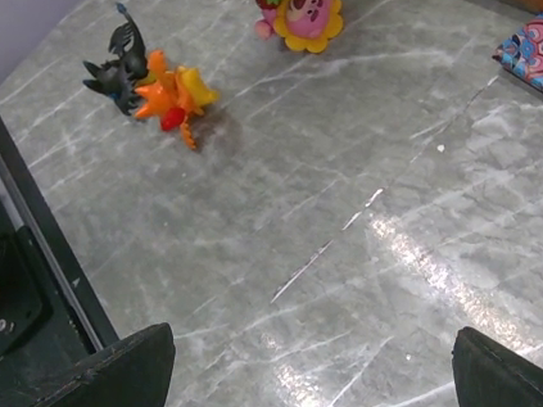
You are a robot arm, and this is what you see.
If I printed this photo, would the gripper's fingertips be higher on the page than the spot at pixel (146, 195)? no
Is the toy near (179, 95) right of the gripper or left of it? left
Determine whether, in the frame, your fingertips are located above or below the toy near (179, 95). below
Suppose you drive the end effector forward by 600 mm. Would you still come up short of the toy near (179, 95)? no
